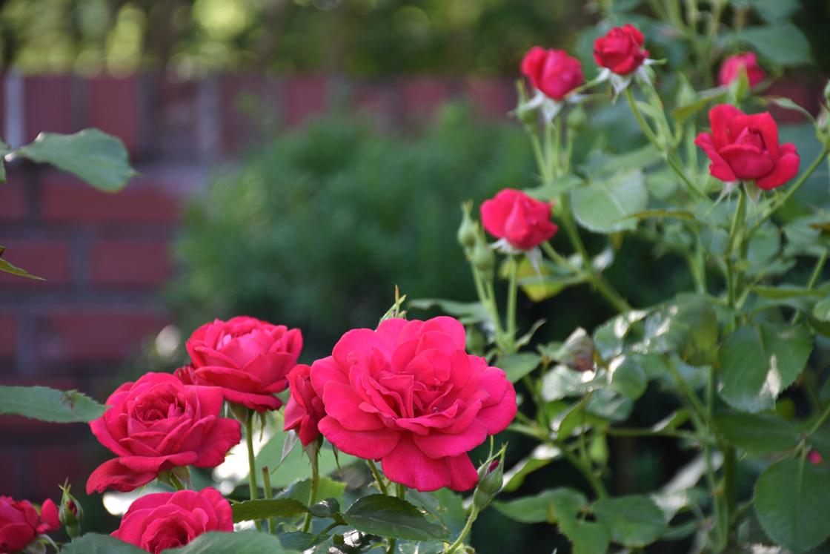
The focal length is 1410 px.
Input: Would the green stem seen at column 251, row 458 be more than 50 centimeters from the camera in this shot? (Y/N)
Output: Y
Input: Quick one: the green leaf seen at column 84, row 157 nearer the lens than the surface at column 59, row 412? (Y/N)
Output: N
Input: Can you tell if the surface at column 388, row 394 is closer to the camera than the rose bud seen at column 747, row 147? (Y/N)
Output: Y
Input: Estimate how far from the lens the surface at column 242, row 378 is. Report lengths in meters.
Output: 0.650 meters
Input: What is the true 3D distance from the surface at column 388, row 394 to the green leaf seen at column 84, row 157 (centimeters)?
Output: 23.4 centimeters
